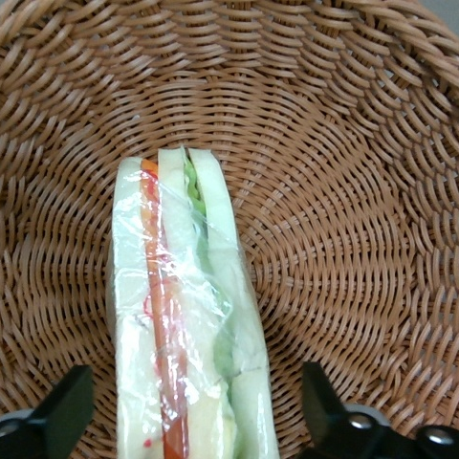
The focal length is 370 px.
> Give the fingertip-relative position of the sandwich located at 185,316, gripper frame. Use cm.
left by 0, then up by 2, then back by 1
